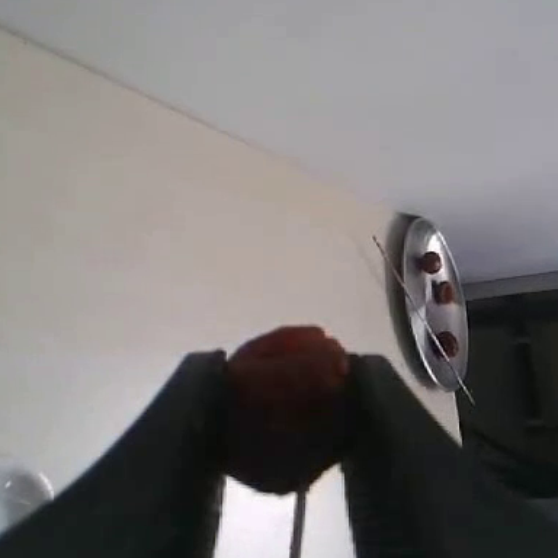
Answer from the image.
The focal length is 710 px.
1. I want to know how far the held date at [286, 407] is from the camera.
around 10 centimetres
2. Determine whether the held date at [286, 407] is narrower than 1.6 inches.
yep
